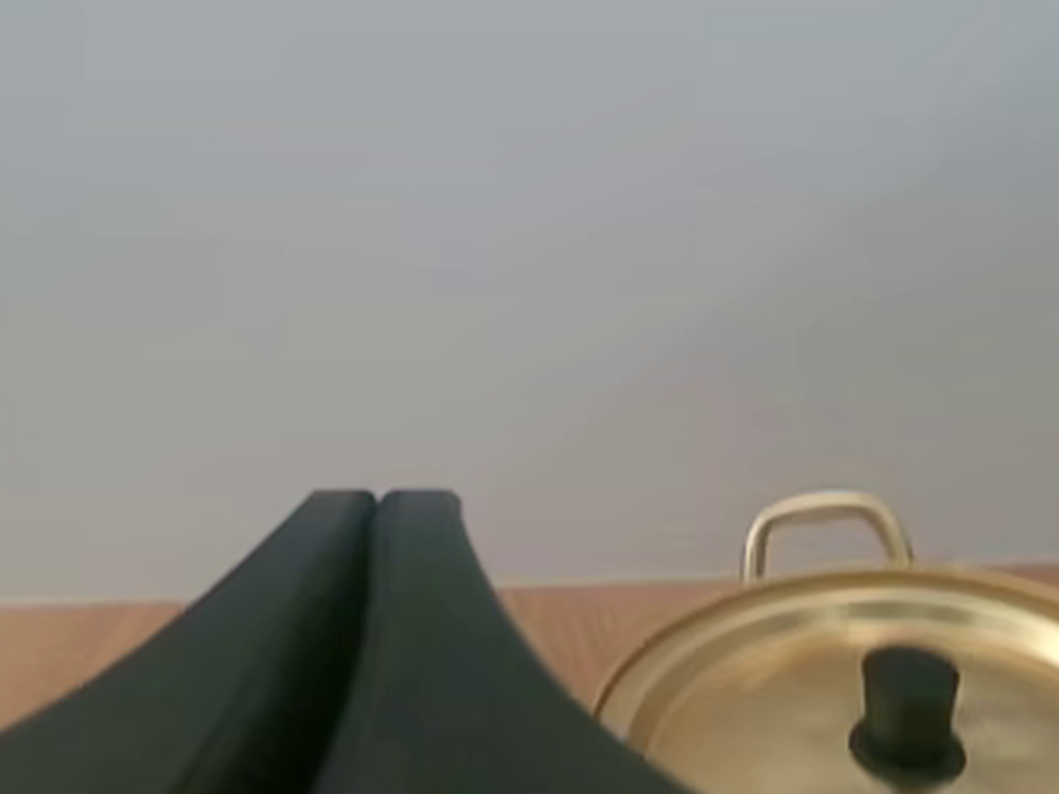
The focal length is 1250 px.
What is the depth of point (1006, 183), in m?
0.464
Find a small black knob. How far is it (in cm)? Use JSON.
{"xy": [907, 741], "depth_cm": 29.3}
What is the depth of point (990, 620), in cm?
35.9
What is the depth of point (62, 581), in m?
0.544
